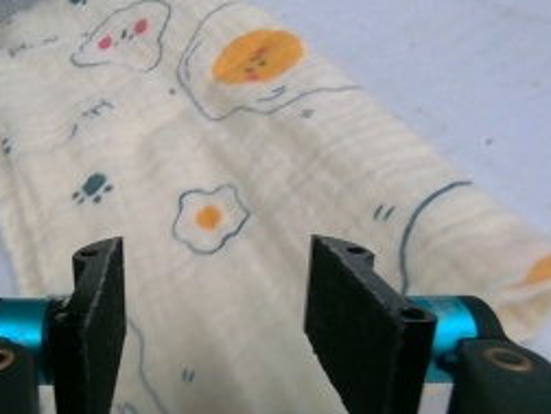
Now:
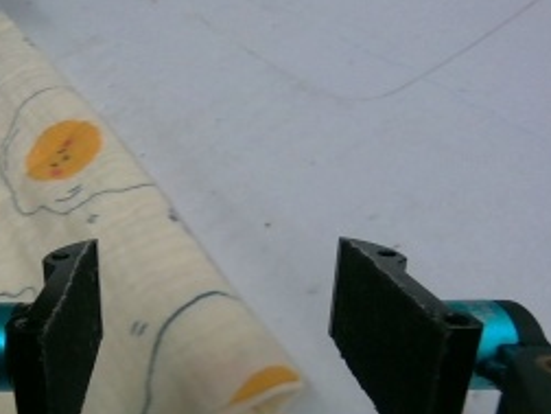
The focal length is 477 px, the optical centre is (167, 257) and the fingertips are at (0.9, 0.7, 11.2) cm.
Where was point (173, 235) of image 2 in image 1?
[405, 130]
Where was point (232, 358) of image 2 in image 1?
[507, 242]
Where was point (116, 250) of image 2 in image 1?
[342, 141]
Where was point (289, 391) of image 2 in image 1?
out of view
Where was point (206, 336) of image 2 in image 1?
[471, 220]
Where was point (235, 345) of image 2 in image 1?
[506, 230]
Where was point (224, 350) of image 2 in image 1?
[496, 234]
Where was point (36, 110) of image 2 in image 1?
[222, 22]
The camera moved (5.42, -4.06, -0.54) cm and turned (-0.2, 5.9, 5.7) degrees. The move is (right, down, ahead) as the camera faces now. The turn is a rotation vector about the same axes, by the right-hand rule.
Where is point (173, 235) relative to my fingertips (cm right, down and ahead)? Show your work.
Match in image 1: (405, 130)
Lens distortion: small
With the camera's turn undone = (405, 130) rotated by (0.2, -5.9, -5.7) degrees = (334, 114)
Disparity in x = 334 − 173 = 161 px
Pixels from centre = 334 − 167 = 167 px
Depth = (focal length × move right − pixels from centre × move ahead) ÷ disparity = (477 × 5.42 − 167 × (-0.54)) ÷ 161 = (2585.34 − (-90.18)) ÷ 161 = 2675.52 ÷ 161 = 16.6 cm
Right of the camera = (x − centre x) × depth ÷ focal length = (173 − 167) × 16.6 ÷ 477 = 0.2 cm
Down from the camera = (y − centre y) × depth ÷ focal length = (235 − 257) × 16.6 ÷ 477 = -0.8 cm
Offset = (right, down, depth) − fingertips = (0.2, -0.8, 16.6) − (0.9, 0.7, 11.2) = (-0.7, -1.5, 5.4) cm
If I closed now, would that point be between the fingertips? no
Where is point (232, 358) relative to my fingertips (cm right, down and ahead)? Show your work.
Match in image 1: (507, 242)
Lens distortion: small
With the camera's turn undone = (507, 242) rotated by (0.2, -5.9, -5.7) degrees = (435, 212)
Disparity in x = 435 − 232 = 203 px
Pixels from centre = 435 − 167 = 268 px
Depth = (focal length × move right − pixels from centre × move ahead) ÷ disparity = (477 × 5.42 − 268 × (-0.54)) ÷ 203 = (2585.34 − (-144.72)) ÷ 203 = 2730.06 ÷ 203 = 13.4 cm
Right of the camera = (x − centre x) × depth ÷ focal length = (232 − 167) × 13.4 ÷ 477 = 1.8 cm
Down from the camera = (y − centre y) × depth ÷ focal length = (358 − 257) × 13.4 ÷ 477 = 2.8 cm
Offset = (right, down, depth) − fingertips = (1.8, 2.8, 13.4) − (0.9, 0.7, 11.2) = (0.9, 2.1, 2.2) cm
If I closed now, would that point be between the fingertips? no
